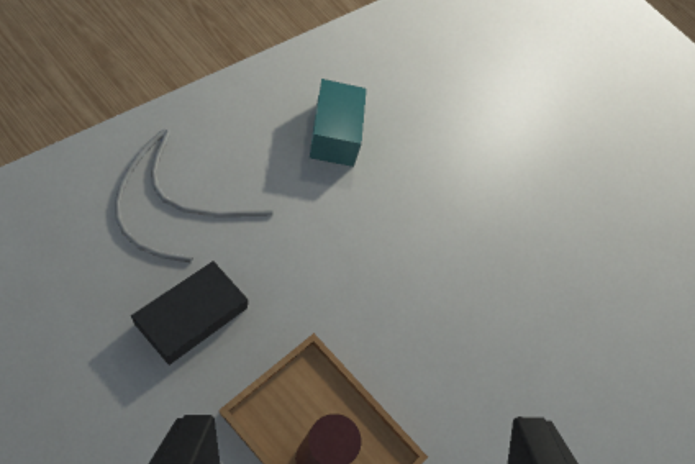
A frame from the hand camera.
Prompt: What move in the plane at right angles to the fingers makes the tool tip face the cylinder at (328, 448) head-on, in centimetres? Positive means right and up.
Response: -2.4, -14.9

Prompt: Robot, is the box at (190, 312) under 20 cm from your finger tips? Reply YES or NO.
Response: NO.

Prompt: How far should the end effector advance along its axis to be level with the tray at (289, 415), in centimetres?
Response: 27.5

